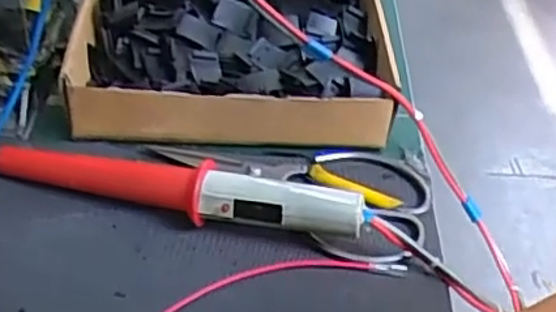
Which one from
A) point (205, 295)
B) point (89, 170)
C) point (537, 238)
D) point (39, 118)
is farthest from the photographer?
point (537, 238)

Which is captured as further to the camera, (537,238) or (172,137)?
(537,238)

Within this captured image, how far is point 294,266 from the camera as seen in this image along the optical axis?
498 mm

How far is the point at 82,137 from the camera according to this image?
57.8 cm

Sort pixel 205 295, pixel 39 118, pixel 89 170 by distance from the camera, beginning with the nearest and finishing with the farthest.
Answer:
pixel 205 295, pixel 89 170, pixel 39 118

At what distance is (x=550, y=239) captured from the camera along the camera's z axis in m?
1.592

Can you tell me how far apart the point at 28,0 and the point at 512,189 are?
1.318m

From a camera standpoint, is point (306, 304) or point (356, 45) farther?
point (356, 45)

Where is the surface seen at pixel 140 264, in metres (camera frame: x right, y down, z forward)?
(-0.087, 0.069, 0.499)

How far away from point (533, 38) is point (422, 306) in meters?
1.939

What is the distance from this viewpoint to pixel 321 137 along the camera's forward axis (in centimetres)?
58.2

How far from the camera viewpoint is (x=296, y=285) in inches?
19.28

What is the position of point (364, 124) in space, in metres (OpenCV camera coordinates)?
(0.065, -0.023, 0.574)

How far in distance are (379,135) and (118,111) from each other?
19.3 cm

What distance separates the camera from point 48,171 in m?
0.536

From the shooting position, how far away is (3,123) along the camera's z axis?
0.586 m

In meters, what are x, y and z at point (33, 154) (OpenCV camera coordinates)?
(-0.168, -0.001, 0.538)

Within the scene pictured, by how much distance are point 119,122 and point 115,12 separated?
0.114 m

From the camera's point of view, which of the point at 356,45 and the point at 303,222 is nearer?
the point at 303,222

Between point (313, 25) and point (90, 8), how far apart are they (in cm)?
18.4

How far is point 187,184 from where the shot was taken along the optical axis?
0.518 m

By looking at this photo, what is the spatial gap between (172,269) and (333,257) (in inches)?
4.08

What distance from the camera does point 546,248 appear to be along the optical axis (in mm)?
1565
